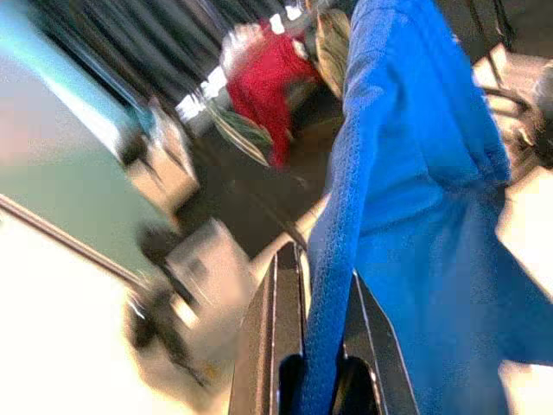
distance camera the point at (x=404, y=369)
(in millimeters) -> approx. 67 mm
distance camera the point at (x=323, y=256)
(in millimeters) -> approx. 79 mm
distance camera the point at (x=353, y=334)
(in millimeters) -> approx. 71 mm
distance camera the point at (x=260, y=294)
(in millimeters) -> approx. 80 mm
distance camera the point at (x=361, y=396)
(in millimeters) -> approx. 67 mm
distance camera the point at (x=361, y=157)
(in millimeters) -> approx. 91 mm
